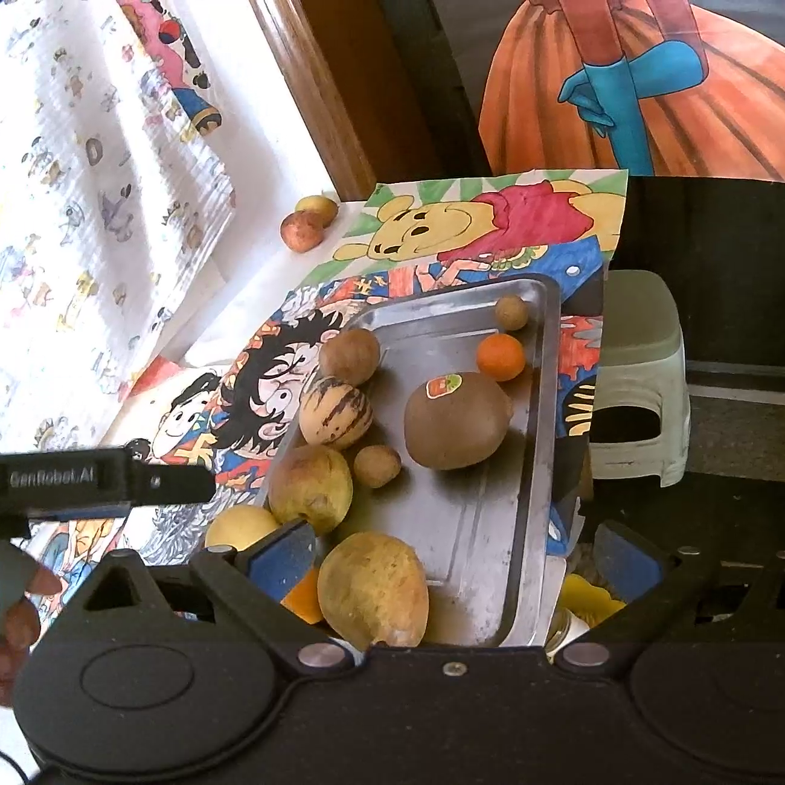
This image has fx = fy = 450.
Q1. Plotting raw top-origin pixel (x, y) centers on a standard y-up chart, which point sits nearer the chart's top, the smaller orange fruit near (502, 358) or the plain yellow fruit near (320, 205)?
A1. the smaller orange fruit

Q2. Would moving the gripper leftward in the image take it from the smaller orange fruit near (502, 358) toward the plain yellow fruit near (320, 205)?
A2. yes

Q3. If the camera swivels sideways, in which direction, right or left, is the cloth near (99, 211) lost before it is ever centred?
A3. right

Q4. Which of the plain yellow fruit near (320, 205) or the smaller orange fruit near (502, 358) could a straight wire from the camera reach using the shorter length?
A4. the smaller orange fruit

